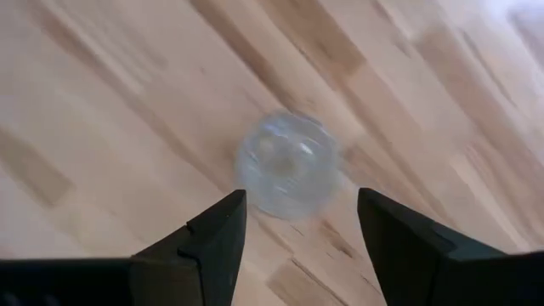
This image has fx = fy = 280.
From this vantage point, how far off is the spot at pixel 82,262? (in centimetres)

The depth is 3.5 centimetres.

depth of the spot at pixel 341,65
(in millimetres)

Looks like 256 millimetres.

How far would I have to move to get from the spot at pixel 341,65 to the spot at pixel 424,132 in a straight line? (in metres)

Around 0.108 metres, point to point.

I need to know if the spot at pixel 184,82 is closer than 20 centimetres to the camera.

no

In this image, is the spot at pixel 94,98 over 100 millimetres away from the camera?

yes

